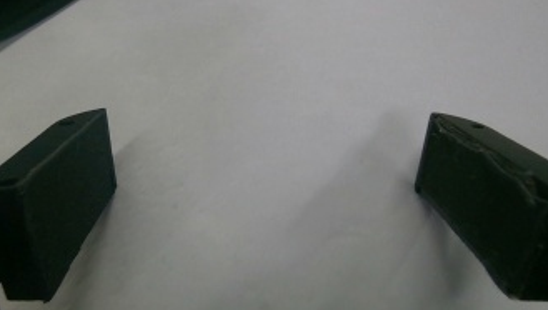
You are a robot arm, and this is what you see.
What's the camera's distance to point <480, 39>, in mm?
132 mm

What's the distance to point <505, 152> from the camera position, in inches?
3 in

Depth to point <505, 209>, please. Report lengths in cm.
7 cm

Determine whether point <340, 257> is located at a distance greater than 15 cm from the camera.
no

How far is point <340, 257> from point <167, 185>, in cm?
5 cm

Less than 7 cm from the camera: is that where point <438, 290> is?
no

